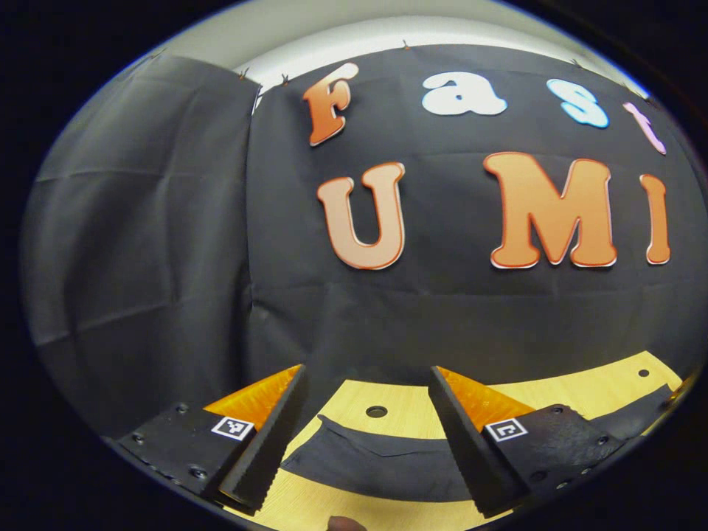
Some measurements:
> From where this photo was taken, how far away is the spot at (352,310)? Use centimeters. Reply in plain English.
In this image, the depth of the spot at (352,310) is roughly 64.8cm.
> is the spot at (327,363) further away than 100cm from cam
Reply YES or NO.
NO
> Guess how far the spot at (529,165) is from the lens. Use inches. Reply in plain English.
The spot at (529,165) sits 16.9in from the camera.
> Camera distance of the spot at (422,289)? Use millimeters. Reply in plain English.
Relative to the camera, the spot at (422,289) sits at a depth of 575mm.
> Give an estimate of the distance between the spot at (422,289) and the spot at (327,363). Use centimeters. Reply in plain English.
The spot at (422,289) and the spot at (327,363) are 41.4cm apart.
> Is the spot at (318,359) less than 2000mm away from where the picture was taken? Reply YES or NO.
YES
